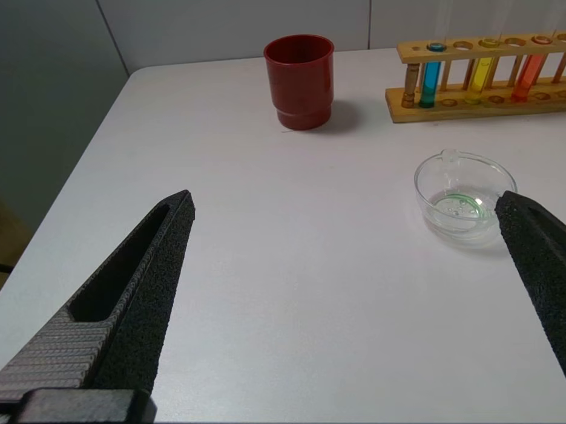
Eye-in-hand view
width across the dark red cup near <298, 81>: 76 millimetres.
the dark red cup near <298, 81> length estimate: 116 millimetres.
